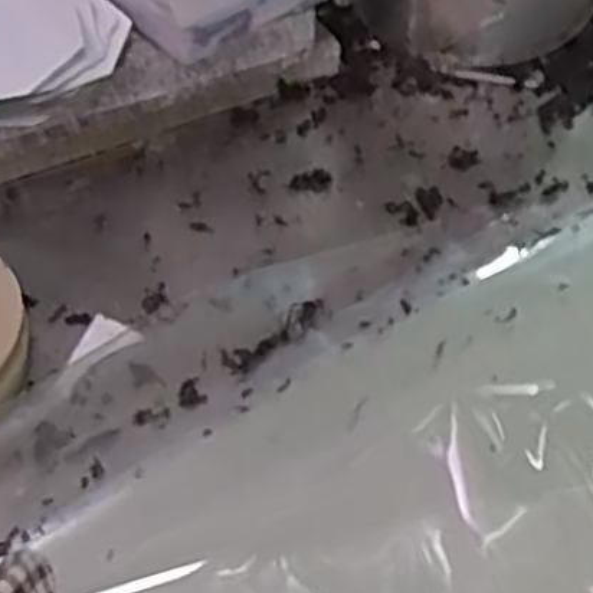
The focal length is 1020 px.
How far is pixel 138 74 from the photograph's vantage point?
2.311 ft

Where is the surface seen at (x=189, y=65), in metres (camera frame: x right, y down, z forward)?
(-0.076, -0.164, 0.716)

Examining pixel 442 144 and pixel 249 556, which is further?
pixel 442 144

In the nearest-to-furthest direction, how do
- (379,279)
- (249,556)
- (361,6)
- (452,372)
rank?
(249,556)
(452,372)
(379,279)
(361,6)

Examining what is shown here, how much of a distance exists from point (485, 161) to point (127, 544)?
0.400 metres

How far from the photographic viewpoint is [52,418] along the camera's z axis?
593 mm

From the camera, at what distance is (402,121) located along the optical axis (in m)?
0.797

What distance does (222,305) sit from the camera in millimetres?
666

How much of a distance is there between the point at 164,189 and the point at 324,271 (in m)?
0.134

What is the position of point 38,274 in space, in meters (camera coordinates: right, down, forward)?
(-0.175, -0.015, 0.682)

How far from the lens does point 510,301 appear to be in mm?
658

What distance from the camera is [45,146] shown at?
71.5 cm

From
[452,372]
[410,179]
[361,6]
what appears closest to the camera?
[452,372]

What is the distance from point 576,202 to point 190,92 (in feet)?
0.939

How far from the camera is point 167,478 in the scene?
0.565 meters

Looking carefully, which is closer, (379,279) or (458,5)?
(379,279)

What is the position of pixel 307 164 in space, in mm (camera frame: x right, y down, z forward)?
(8, -97, 752)

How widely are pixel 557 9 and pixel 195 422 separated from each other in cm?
44.8

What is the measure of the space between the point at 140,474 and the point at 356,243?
233 millimetres

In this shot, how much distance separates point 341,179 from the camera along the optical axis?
0.752 meters

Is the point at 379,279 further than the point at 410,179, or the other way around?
the point at 410,179

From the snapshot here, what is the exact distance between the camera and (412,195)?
2.431 feet

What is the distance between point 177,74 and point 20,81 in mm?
133
